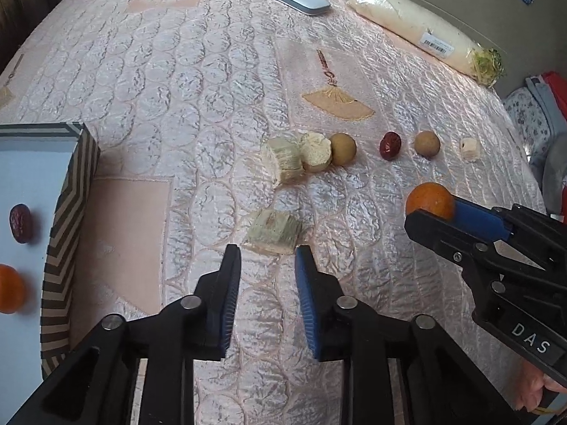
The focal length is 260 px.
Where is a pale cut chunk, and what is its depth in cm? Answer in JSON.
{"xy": [274, 232], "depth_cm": 16.8}
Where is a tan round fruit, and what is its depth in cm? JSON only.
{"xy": [342, 148], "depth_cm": 19.0}
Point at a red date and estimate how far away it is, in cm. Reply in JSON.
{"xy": [390, 146], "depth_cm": 20.8}
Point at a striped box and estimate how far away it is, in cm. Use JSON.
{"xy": [63, 212], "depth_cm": 12.0}
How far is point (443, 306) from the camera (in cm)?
17.0
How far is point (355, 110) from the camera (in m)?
0.235
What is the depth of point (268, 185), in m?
0.185
